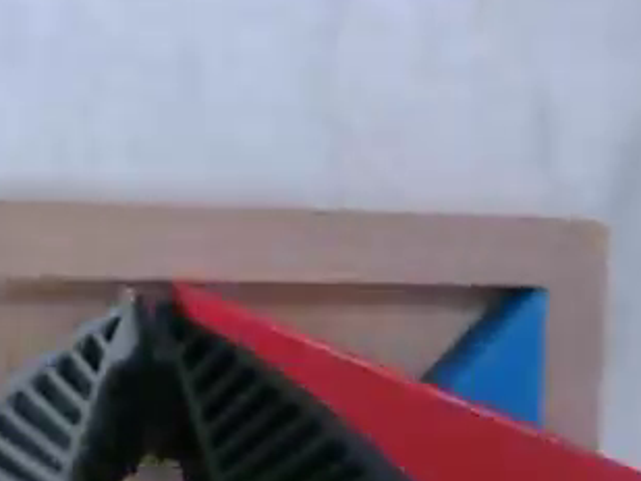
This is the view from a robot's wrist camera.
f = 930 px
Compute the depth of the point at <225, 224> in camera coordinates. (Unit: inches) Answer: 4.9
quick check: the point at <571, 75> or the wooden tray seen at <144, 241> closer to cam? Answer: wooden tray seen at <144, 241>
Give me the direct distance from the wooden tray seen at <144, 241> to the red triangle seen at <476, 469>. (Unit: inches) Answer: 2.1
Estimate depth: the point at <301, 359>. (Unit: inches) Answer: 5.0
